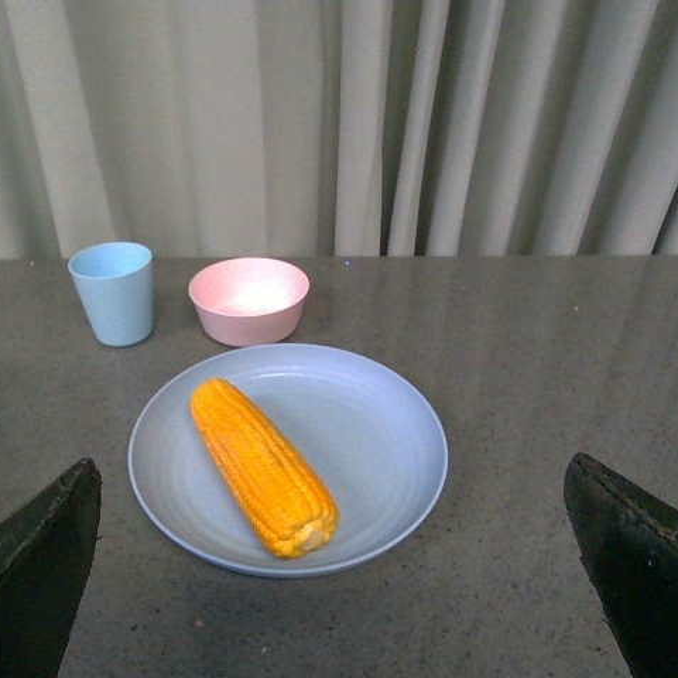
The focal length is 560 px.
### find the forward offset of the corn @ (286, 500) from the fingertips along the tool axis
approx. 16.7 centimetres

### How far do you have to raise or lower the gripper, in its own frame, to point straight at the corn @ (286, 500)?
17.7 centimetres down

